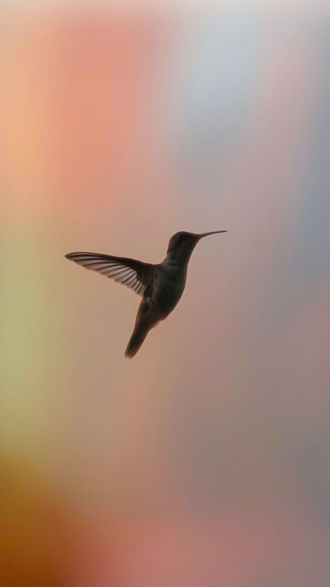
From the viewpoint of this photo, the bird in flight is 11.8 inches away.
